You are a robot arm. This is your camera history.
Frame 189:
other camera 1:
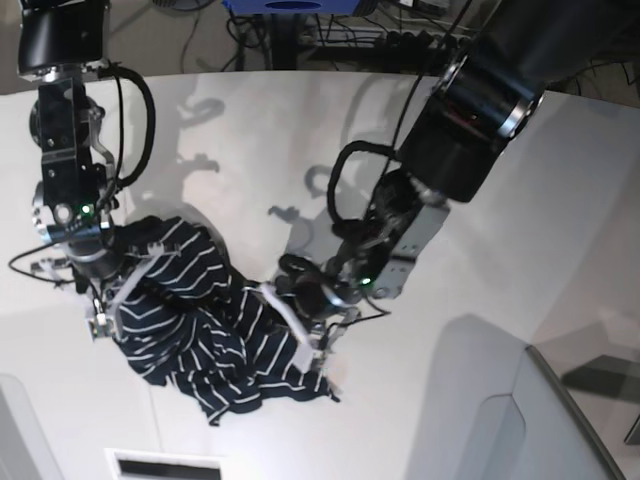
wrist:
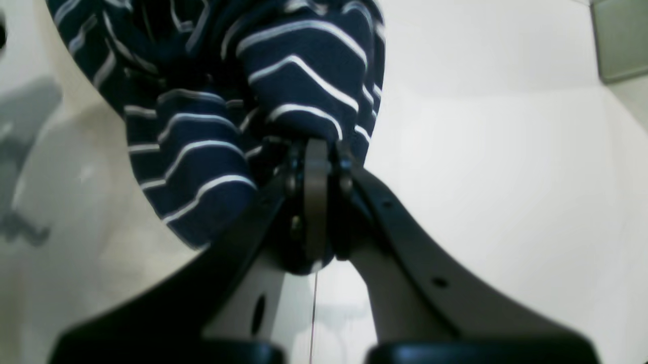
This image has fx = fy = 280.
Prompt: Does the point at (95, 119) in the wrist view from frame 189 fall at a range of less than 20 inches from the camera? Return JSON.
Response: {"estimate": true}

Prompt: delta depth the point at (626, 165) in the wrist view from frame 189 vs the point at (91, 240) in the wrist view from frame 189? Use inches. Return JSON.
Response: {"estimate_in": 5.3}

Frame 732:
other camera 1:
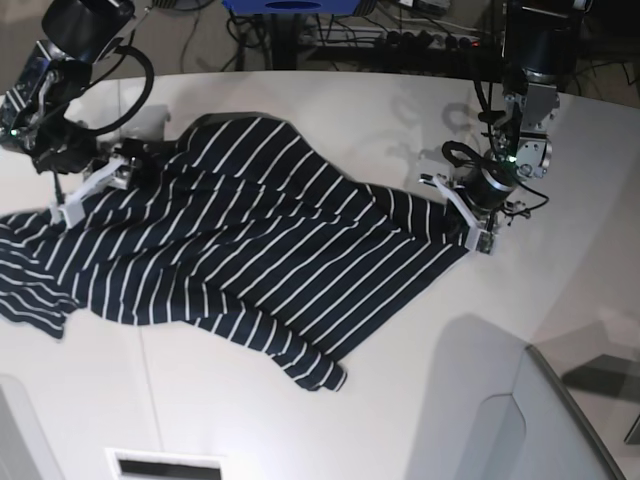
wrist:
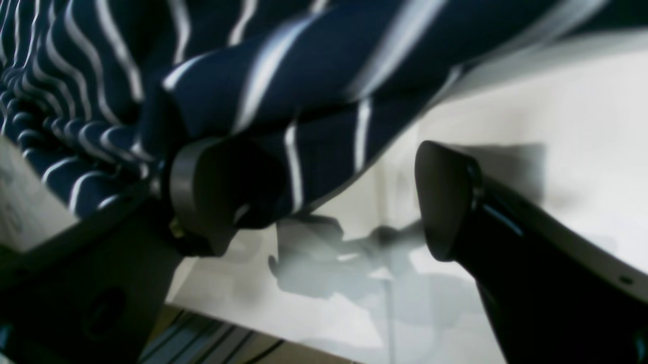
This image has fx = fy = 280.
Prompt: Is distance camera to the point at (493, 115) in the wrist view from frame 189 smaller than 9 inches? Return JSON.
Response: {"estimate": false}

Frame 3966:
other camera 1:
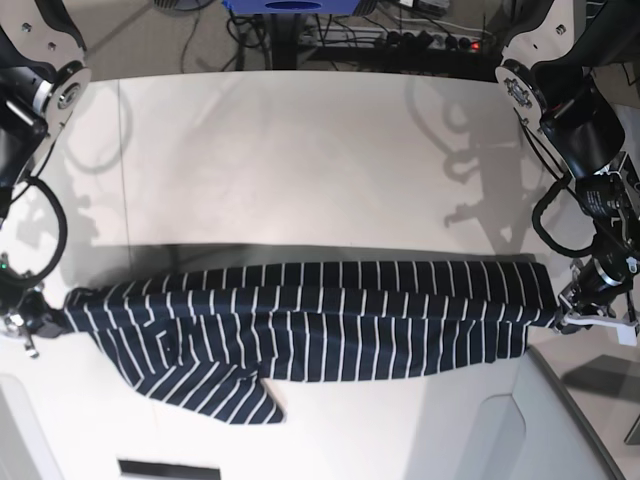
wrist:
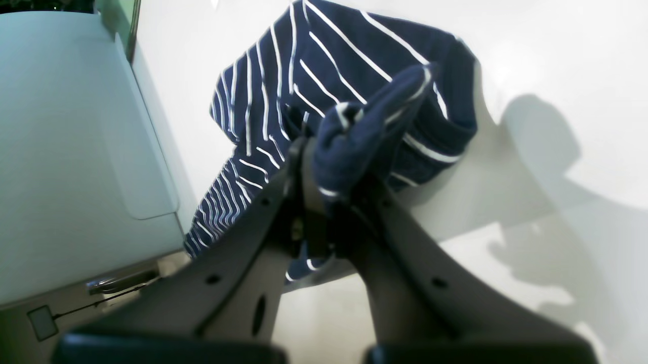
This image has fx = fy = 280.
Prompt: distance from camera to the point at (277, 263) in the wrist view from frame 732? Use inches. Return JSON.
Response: {"estimate_in": 6.5}

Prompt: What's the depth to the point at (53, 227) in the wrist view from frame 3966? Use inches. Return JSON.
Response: {"estimate_in": 23.0}

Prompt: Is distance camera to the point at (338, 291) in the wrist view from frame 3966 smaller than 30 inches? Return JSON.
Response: {"estimate": true}

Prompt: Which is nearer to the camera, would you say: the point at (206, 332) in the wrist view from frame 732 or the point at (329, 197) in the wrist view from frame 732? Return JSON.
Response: {"estimate": "point at (329, 197) in the wrist view from frame 732"}

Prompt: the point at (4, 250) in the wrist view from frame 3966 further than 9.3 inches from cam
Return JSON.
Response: {"estimate": true}

